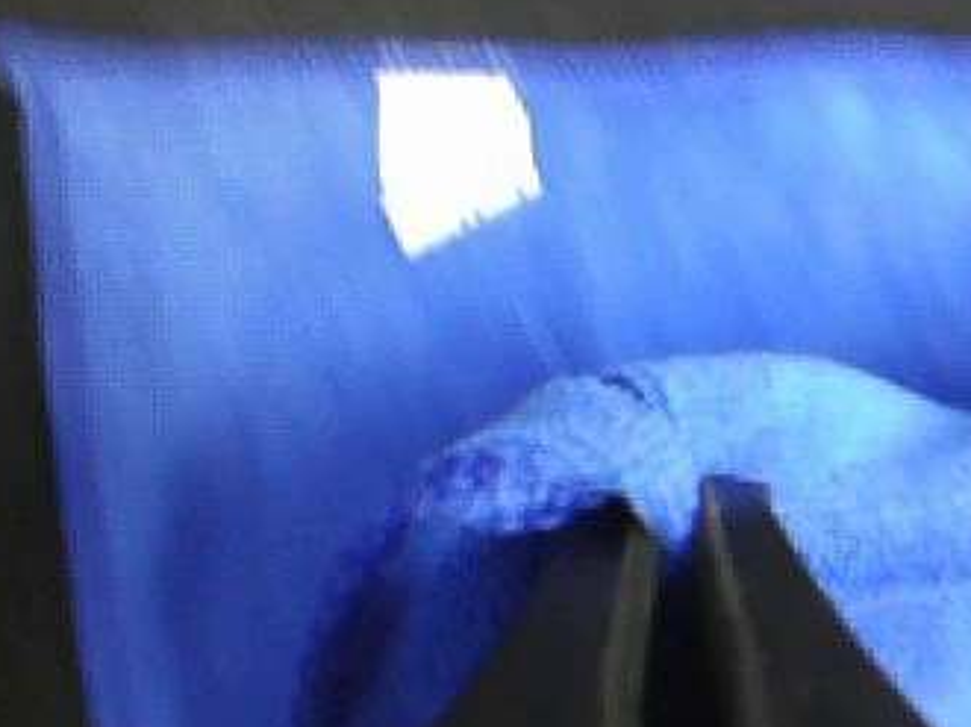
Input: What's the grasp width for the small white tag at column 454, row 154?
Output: approximately 1.1 in
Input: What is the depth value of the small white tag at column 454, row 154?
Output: approximately 9.9 in
